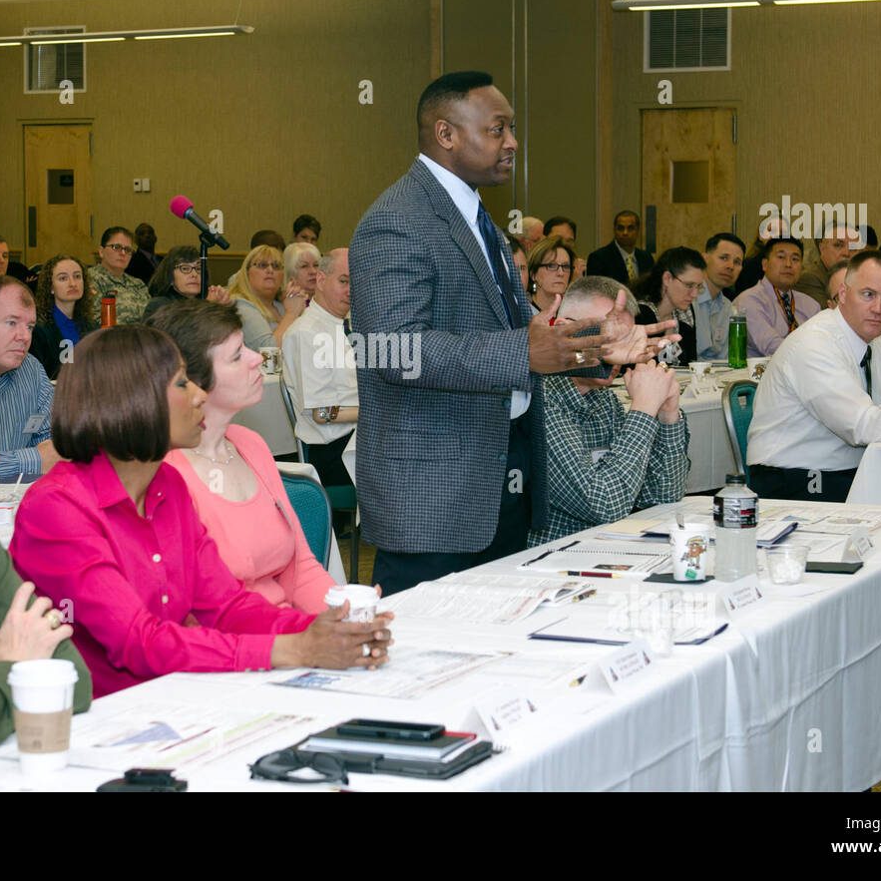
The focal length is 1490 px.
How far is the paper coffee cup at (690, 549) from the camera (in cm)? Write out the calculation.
Edge pixels: (690, 522), (690, 582)
Physical size ≈ 11.3 cm
Size in pixels = 582 − 522 = 60 px
Distance = focal length × physical size / size in pixels = 1490 × 11.3 / 60 = 280.6 cm
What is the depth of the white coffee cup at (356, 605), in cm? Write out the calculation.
Edge pixels: (324, 600), (380, 600)
Physical size ≈ 8.3 cm
Size in pixels = 380 − 324 = 56 px
Distance = focal length × physical size / size in pixels = 1490 × 8.3 / 56 = 220.8 cm
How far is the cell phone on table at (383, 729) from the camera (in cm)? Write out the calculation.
Edge pixels: (336, 726), (445, 733)
Physical size ≈ 13.4 cm
Size in pixels = √((445 − 336)² + (733 − 726)²) = 109 px
Distance = focal length × physical size / size in pixels = 1490 × 13.4 / 109 = 183.2 cm
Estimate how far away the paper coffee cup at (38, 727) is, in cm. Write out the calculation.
Edge pixels: (26, 660), (39, 780)
Physical size ≈ 14.1 cm
Size in pixels = √((39 − 26)² + (780 − 660)²) = 121 px
Distance = focal length × physical size / size in pixels = 1490 × 14.1 / 121 = 173.6 cm
